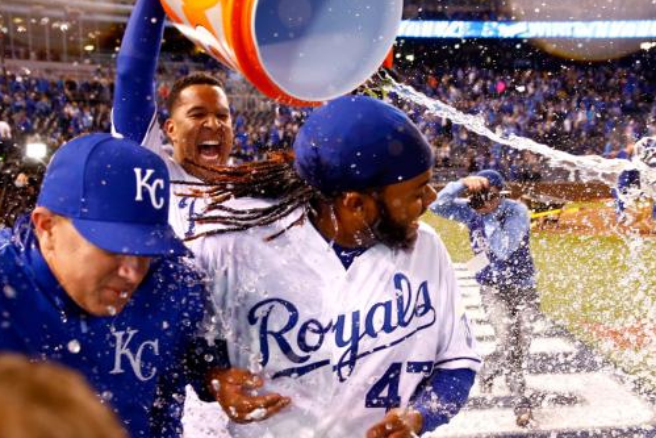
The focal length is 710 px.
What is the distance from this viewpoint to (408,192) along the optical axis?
188 centimetres

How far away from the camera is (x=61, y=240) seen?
61.5 inches

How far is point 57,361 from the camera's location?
1622mm

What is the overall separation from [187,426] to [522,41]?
124 ft

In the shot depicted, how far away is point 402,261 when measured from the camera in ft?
6.68

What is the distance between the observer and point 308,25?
1.97 m

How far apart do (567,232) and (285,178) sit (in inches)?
535

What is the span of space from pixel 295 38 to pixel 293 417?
1037 millimetres

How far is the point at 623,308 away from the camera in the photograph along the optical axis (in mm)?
8226

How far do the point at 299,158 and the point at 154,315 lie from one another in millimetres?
551

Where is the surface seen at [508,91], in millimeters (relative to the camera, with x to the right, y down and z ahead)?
(8353, -5915, 32726)

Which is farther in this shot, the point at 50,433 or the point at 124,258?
the point at 124,258

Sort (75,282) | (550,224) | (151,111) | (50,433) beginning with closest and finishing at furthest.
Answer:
1. (50,433)
2. (75,282)
3. (151,111)
4. (550,224)

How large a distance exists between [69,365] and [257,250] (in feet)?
1.86

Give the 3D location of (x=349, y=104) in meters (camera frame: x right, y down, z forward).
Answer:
(0.05, -0.30, 1.84)

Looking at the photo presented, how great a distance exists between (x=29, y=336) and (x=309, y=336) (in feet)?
2.28

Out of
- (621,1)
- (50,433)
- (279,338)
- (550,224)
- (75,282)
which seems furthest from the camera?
(621,1)

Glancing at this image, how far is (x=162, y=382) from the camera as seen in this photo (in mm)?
1891

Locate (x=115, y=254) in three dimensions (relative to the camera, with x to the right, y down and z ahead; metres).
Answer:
(-0.46, 0.08, 1.55)

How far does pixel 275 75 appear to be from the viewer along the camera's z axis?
5.88 ft

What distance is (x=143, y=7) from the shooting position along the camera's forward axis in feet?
7.32

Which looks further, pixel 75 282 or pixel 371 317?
pixel 371 317

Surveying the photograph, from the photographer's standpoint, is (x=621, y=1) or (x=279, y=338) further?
(x=621, y=1)
